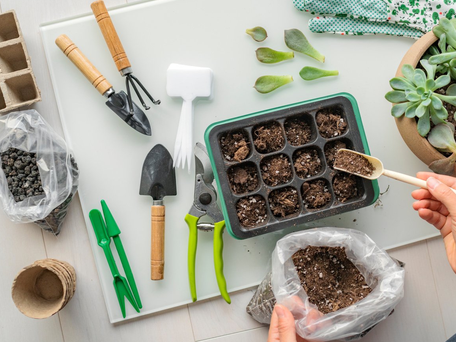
<question>need width of the black plastic seedling tray at (288,152)
A. 38mm
B. 105mm
C. 63mm
D. 174mm</question>
<answer>D.</answer>
<question>How broad is the plastic bag of potting soil at (341,317)?
A. 165mm
B. 424mm
C. 265mm
D. 679mm</question>
<answer>A.</answer>
<question>Need to know how long the pruning shears at (199,211) is before moving on.
A. 78mm
B. 124mm
C. 198mm
D. 49mm</question>
<answer>C.</answer>
<question>need width of the pruning shears at (199,211)
A. 82mm
B. 28mm
C. 48mm
D. 16mm</question>
<answer>C.</answer>
